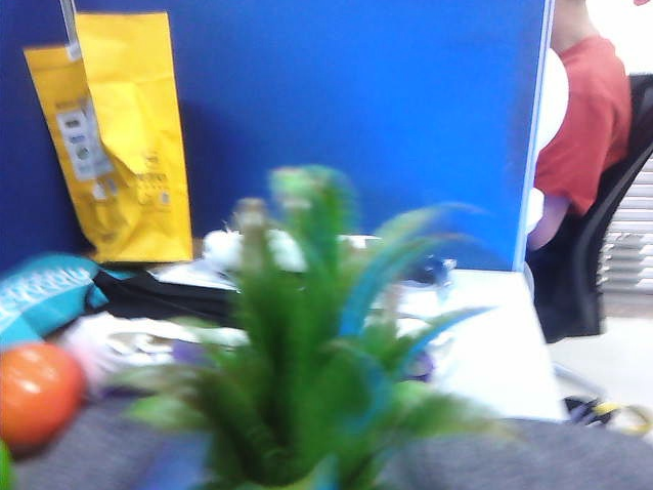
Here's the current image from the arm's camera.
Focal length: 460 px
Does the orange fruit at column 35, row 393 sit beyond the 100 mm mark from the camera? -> Yep.
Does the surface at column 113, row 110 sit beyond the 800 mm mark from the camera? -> Nope.
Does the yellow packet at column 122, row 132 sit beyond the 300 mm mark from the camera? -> Yep.
